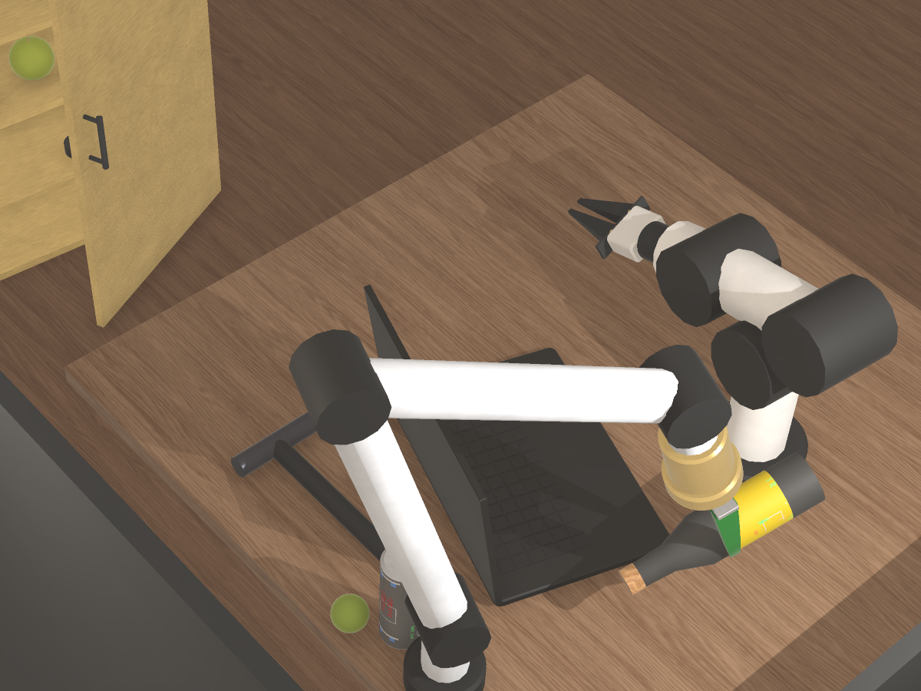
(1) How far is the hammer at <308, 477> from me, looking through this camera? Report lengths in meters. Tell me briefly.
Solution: The camera is 2.17 m from the hammer at <308, 477>.
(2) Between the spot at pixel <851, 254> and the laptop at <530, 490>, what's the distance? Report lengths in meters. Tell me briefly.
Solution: Around 1.58 m, point to point.
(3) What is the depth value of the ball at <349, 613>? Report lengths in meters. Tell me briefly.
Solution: Looks like 2.02 m.
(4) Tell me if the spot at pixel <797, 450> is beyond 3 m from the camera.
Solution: no
